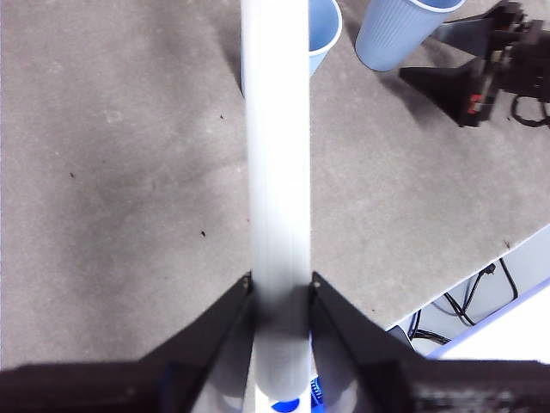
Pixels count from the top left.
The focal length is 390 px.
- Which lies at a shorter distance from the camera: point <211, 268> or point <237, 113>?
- Point <211, 268>
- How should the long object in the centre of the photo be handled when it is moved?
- It should be gripped firmly and moved slowly so that its length does not knock over anything nearby.
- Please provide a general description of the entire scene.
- A long white rod-like object extends down the middle of the view towards blurred dark gripper fingers at the bottom edge. Two light blue cup-like containers stand on a grey, speckled surface near the top, and a black mechanical device is visible at the upper right. Dark cables can be seen beyond the edge of the surface at the lower right.
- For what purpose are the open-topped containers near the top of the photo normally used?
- They resemble cups, which are normally used for holding drinks or small items.
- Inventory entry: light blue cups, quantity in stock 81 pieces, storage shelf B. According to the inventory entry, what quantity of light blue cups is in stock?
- The inventory entry records 81 pieces in stock.
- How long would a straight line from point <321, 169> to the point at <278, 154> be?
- Approximately 0.293 m
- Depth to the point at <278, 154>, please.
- Approximately 0.109 m
